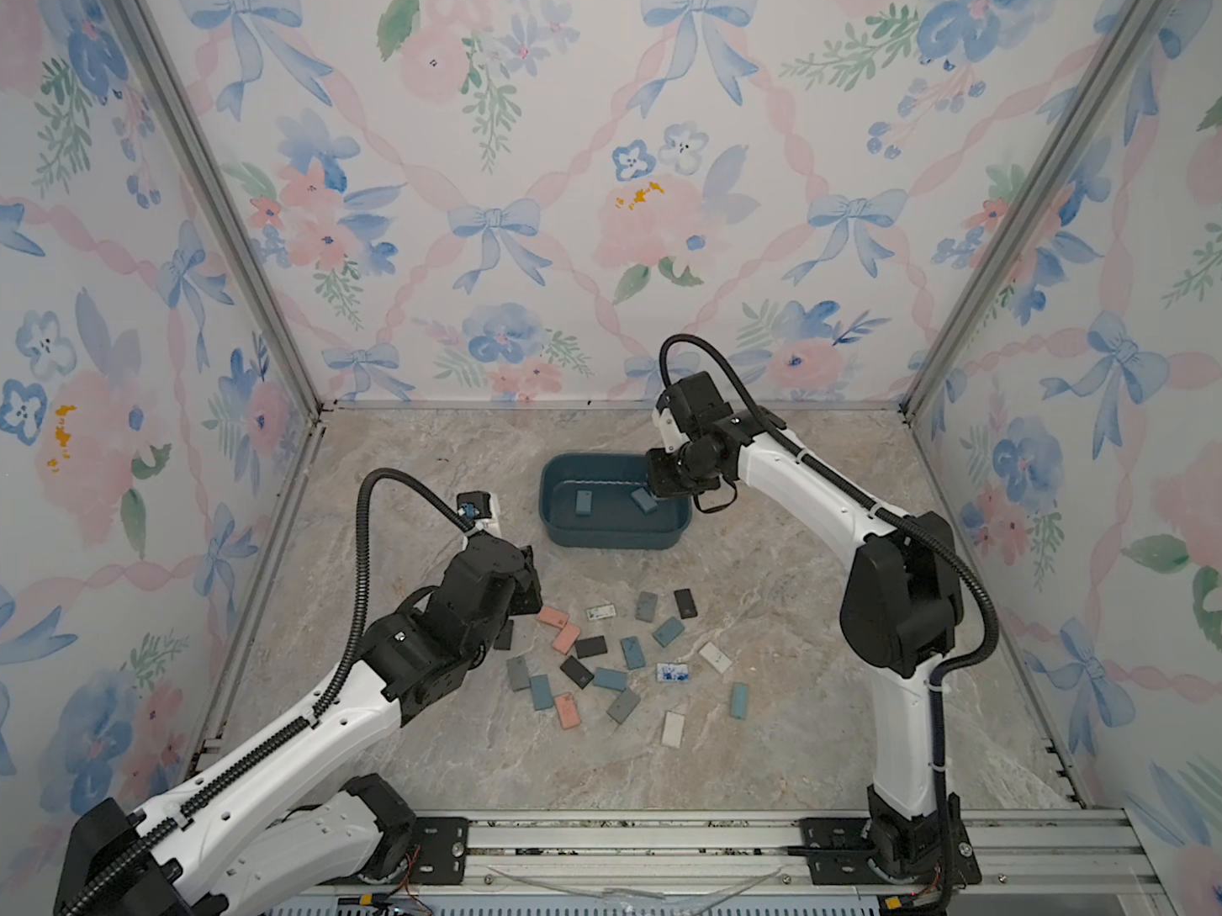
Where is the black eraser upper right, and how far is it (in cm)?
(684, 600), 96.5 cm
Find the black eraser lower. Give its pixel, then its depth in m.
(573, 669), 0.899 m
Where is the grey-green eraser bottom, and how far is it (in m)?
(623, 706), 0.863 m
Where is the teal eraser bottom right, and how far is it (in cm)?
(739, 692), 87.2 cm
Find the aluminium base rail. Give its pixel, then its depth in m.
(639, 877), 0.742 m
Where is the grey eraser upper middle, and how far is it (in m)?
(646, 611), 0.950 m
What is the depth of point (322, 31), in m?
0.784
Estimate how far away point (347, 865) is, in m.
0.612
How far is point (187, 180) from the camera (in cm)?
87.4
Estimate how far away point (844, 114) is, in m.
0.857
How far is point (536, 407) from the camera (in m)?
1.237
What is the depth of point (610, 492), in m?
1.084
